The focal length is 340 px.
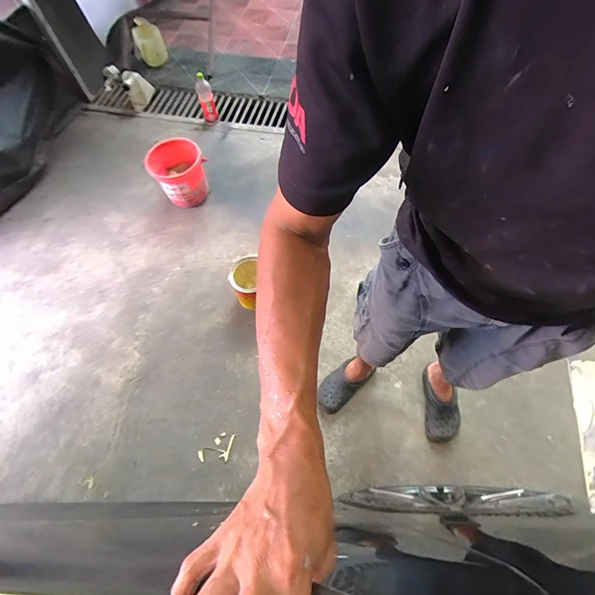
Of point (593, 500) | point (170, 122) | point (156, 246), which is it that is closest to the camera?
point (593, 500)

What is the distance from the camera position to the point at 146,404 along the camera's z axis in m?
1.26

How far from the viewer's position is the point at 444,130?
237 mm

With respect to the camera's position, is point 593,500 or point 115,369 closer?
point 593,500

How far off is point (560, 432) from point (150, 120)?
2663mm

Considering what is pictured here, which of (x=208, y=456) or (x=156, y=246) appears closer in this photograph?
(x=208, y=456)

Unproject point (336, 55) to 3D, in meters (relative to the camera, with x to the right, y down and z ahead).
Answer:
(0.025, -0.154, 0.217)

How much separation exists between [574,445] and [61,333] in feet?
6.40

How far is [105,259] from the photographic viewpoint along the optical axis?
1.56 m

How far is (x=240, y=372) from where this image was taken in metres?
1.26

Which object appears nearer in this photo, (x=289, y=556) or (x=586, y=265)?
(x=289, y=556)

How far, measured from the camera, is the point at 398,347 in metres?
0.75

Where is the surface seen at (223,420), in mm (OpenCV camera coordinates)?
(-261, 436, 1210)

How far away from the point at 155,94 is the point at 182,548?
274.3cm

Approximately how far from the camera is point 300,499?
26.7cm

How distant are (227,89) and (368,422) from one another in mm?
2262

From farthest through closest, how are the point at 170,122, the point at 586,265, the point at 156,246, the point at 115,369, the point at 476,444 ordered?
the point at 170,122 → the point at 156,246 → the point at 115,369 → the point at 476,444 → the point at 586,265

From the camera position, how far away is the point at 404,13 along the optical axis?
18.9cm

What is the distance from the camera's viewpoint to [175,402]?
125.5 centimetres

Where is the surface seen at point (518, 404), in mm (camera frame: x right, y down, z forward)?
(765, 372, 1181)

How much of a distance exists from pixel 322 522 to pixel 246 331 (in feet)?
3.60

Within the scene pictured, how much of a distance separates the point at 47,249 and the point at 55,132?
851 millimetres

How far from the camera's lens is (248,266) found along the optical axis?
1383mm
